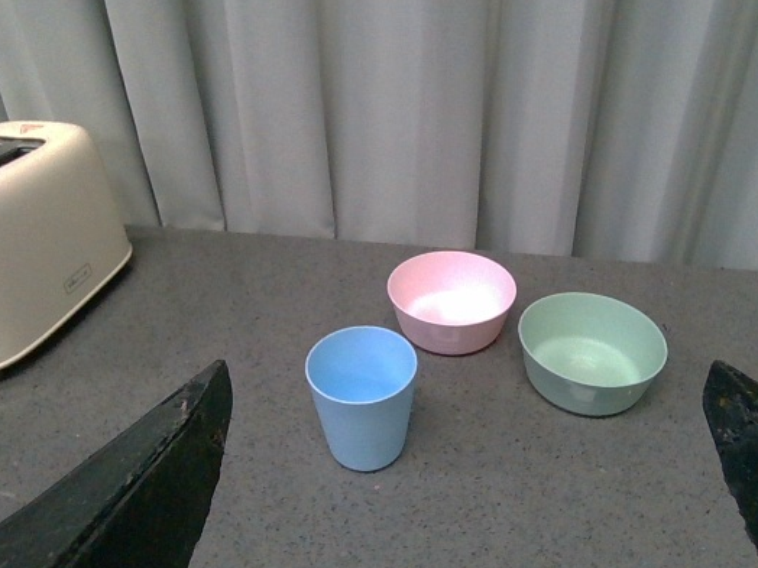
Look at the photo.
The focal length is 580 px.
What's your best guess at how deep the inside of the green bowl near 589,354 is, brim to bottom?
4.3 cm.
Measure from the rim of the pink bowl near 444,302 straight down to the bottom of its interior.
4.4 cm.
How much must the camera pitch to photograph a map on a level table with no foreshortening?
56°.
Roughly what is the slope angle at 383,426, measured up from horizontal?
82°.
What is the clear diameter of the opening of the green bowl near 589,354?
11.1 cm.
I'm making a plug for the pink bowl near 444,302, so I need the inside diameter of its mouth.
11.4 cm.
